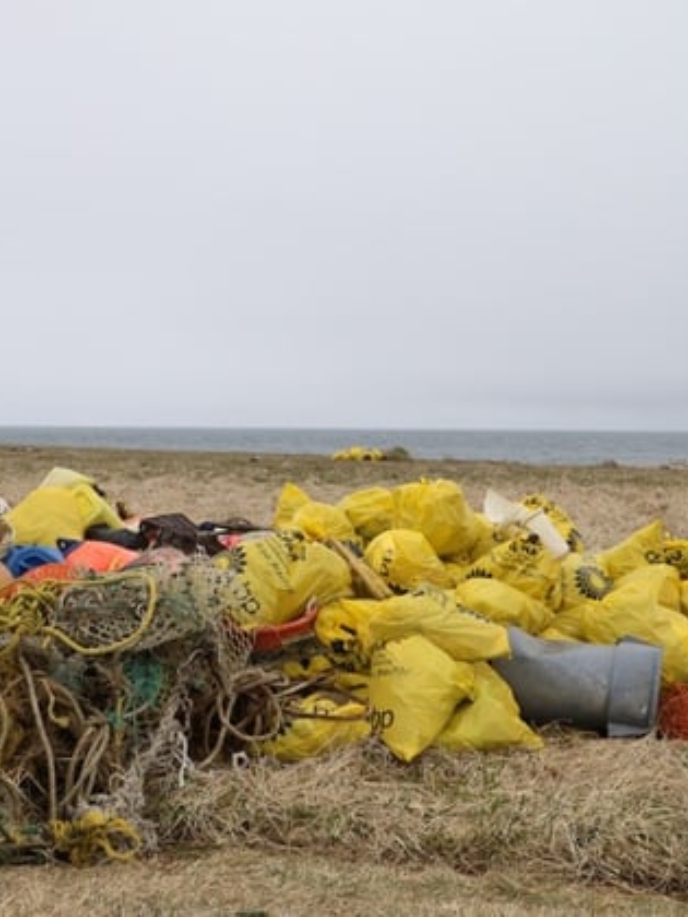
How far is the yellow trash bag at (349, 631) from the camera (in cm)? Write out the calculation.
Edges: (313, 636), (384, 602)
Physical span: about 32.6 cm
Span in pixels = sqrt((384 - 313)^2 + (636 - 602)^2) = 79 px
Focal length: about 1140 px
Depth = focal length * physical span / span in pixels = 1140 * 32.6 / 79 = 470.4 cm
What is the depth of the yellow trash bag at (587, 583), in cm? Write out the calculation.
Edges: (576, 552), (576, 605)
Physical span: about 25.9 cm
Span in pixels = 605 - 552 = 53 px
Depth = focal length * physical span / span in pixels = 1140 * 25.9 / 53 = 557.1 cm
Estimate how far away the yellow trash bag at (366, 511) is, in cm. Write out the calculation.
Edges: (346, 517), (393, 492)
Physical span: about 28.4 cm
Span in pixels = sqrt((393 - 346)^2 + (517 - 492)^2) = 53 px
Depth = focal length * physical span / span in pixels = 1140 * 28.4 / 53 = 610.9 cm
